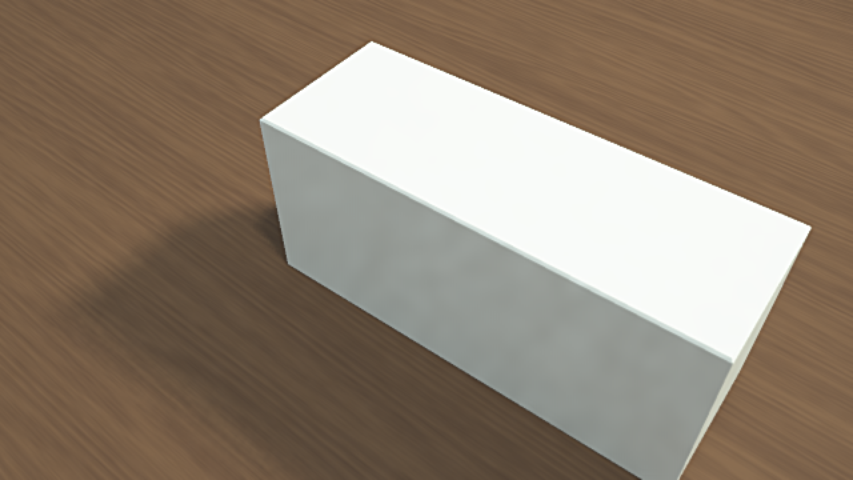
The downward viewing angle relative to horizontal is 46°.
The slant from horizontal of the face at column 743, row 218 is 0°.
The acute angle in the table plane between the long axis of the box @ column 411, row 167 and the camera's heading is 53°.
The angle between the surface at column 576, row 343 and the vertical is 0°.
